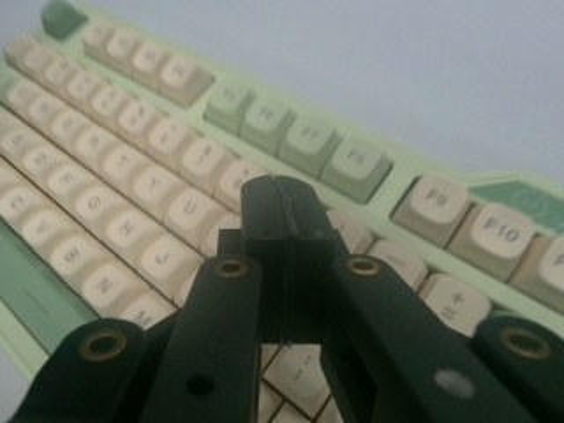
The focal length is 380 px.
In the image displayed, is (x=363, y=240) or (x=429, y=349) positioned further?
(x=363, y=240)

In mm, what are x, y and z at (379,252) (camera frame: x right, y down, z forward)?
(29, 12, 117)

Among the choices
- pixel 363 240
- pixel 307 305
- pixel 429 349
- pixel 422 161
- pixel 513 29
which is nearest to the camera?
pixel 429 349

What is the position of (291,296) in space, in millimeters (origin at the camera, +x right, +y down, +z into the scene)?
(2, 17, 77)

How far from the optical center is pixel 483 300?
0.108 meters

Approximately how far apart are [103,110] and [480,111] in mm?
172

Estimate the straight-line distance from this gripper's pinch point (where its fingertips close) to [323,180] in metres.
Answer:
0.033

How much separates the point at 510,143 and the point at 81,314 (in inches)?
7.36

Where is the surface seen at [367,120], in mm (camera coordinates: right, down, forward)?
(41, -44, 190)

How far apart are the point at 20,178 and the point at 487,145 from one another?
0.202m

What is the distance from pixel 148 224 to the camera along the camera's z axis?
5.20 inches

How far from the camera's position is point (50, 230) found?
0.133 m

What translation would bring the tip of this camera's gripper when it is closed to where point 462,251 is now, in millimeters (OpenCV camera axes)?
(55, 5, 5)

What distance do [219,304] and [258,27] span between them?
0.214m

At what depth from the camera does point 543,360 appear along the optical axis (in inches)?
2.14

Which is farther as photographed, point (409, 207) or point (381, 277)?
point (409, 207)

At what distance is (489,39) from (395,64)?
0.168 feet

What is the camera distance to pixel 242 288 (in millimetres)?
66

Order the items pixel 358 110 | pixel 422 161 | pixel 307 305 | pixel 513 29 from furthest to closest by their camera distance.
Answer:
pixel 513 29
pixel 358 110
pixel 422 161
pixel 307 305

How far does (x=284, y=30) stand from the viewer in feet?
0.752

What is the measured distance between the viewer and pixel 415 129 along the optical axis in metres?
0.186

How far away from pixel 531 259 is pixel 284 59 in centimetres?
15.9

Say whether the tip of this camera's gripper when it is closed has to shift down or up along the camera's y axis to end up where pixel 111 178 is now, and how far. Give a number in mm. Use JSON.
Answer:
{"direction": "up", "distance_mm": 19}

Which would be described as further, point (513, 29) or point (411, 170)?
point (513, 29)

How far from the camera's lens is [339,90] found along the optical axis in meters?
0.202

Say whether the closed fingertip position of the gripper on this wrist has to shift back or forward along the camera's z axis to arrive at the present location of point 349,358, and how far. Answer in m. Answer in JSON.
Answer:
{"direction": "back", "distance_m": 0.044}

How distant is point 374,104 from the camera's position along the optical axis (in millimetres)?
195
